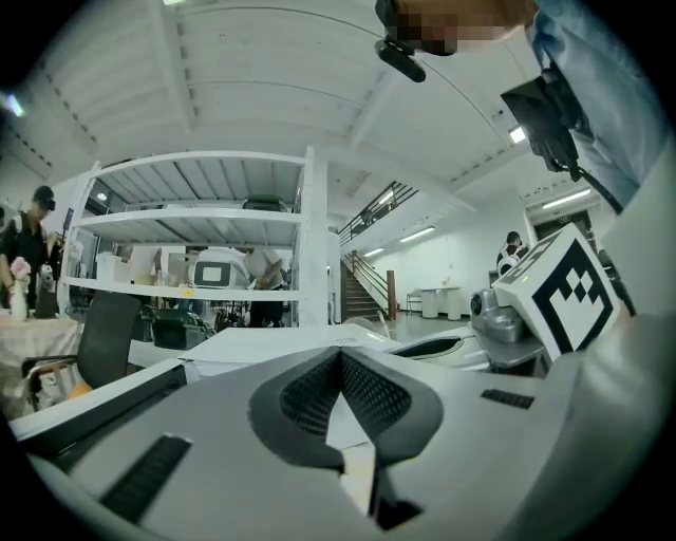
| camera distance the spot at (248,193) minus the spot at (268,230) | 0.17 m |
| shallower of the spot at (476,277) and the spot at (375,213) | the spot at (476,277) |
| estimated 3D distance, the spot at (421,328) to the spot at (348,377) | 3.36 m |
| range to the spot at (348,377) | 0.10 m |
| nearest to cam (the spot at (421,328)|the spot at (314,258)) | the spot at (314,258) |
